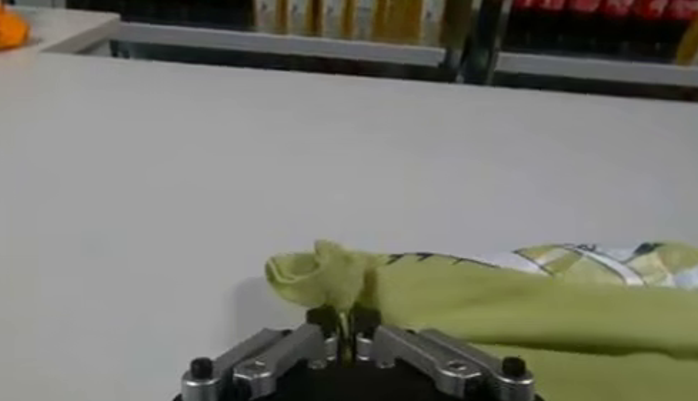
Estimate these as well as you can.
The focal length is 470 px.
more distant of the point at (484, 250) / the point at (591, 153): the point at (591, 153)
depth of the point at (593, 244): 0.335 metres
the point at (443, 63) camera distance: 1.084 metres
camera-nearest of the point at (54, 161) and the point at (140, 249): the point at (140, 249)
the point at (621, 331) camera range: 0.245 metres
